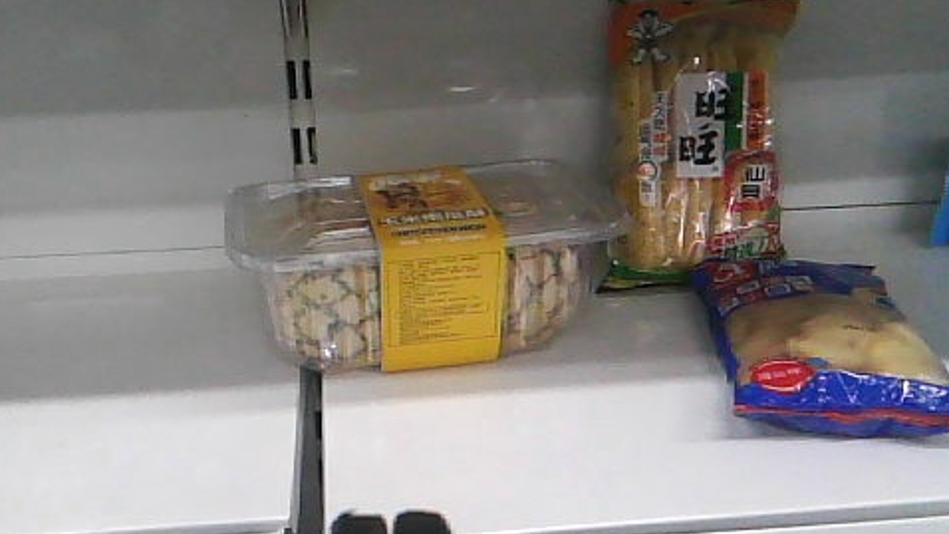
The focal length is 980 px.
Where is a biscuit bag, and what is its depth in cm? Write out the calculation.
Position in the image: (689, 62)
Edges: (701, 258), (704, 2)
Span in pixels = sqrt((704 - 701)**2 + (258 - 2)**2) = 256 px
Real span ~ 17.5 cm
Distance = focal length * real span / span in pixels = 980 * 17.5 / 256 = 67.0 cm
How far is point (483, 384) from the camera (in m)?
0.585
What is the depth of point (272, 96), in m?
0.729
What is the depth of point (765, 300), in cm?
59.6
